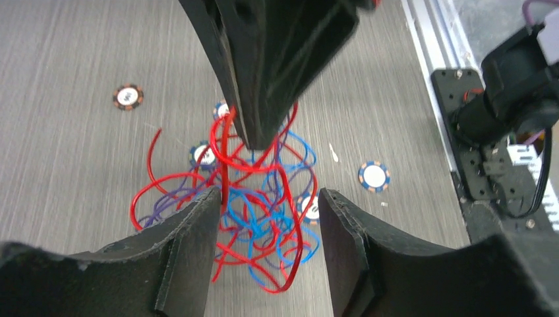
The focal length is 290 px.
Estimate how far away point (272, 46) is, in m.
0.106
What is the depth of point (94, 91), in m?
0.392
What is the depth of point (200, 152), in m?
0.365
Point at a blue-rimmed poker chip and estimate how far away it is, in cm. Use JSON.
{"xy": [373, 171], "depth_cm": 36.4}
